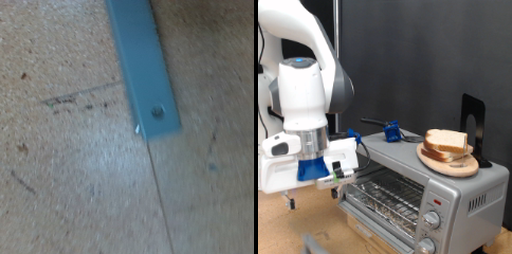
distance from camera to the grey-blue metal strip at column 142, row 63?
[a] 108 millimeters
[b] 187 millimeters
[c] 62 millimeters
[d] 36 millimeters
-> [b]
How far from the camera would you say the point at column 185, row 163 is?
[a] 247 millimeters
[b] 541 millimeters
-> [a]
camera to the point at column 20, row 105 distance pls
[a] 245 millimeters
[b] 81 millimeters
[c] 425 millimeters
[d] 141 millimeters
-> [a]
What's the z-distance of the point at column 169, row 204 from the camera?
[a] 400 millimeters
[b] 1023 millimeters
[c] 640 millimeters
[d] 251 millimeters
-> [d]
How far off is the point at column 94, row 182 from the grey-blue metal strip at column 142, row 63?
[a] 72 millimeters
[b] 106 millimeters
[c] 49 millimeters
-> [b]
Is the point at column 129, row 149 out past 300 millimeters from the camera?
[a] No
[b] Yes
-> [a]
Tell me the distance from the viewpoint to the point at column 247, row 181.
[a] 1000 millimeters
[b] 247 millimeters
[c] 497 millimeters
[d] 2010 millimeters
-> [b]
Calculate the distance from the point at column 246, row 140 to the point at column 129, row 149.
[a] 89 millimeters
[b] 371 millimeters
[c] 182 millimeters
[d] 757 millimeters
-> [a]
